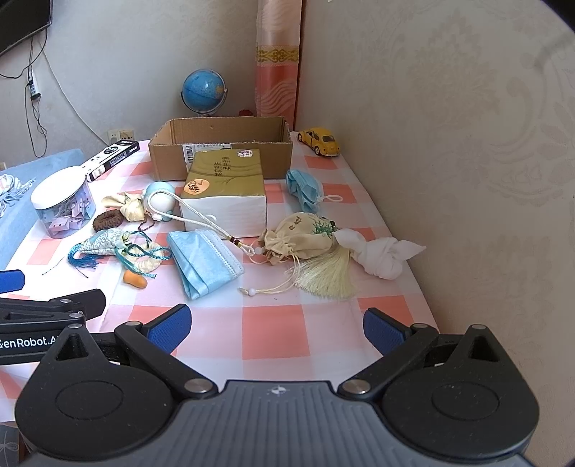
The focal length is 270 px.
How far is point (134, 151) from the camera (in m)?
0.513
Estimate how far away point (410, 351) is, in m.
0.069
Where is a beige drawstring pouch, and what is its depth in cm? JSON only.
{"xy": [302, 241], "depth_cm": 27.1}
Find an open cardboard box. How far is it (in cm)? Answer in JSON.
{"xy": [274, 160], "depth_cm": 39.8}
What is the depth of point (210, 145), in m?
0.371
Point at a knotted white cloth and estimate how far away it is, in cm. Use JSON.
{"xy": [381, 255], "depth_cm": 26.4}
